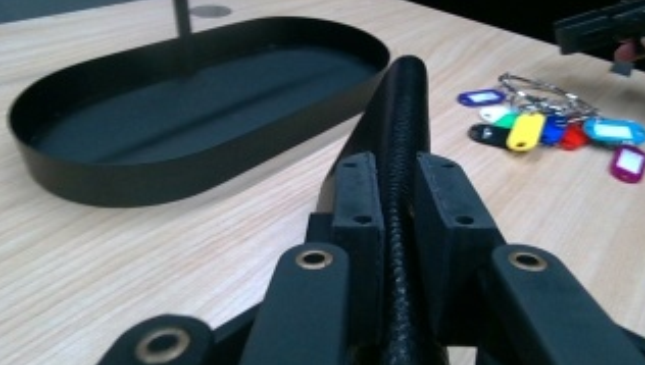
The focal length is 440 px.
Work out how far the spot at pixel (58, 21) is from the camera's viewpoint. Report lengths in millimeters. Roughly is fine. Number only.
481
What is the true 3D distance from the spot at pixel (133, 217) to the spot at pixel (307, 190)? Report lengths in millimeters. Roughly is fine. Number only.
99
Not the pixel distance, the real one: how far is the spot at pixel (58, 21) from the spot at pixel (329, 35)? Report lengths in millimeters. Roughly is fine. Number only.
291
what is distance of the spot at pixel (5, 294) to the camera
Report lengths in millimeters. Roughly is fine. Number only.
211
Is the spot at pixel (329, 35) nearer the camera than the spot at pixel (133, 217), or is it the reverse?
spot at pixel (133, 217)
